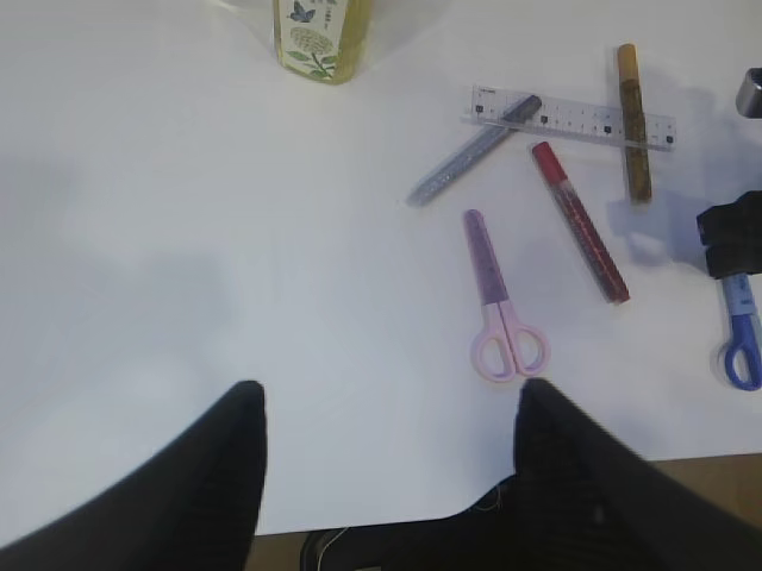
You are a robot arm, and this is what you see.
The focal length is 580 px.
Please report the distance between the fingertips and the gold glitter glue tube at <632, 118>. (in meters) No need to be exact. Format: JSON
Answer: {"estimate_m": 0.40}
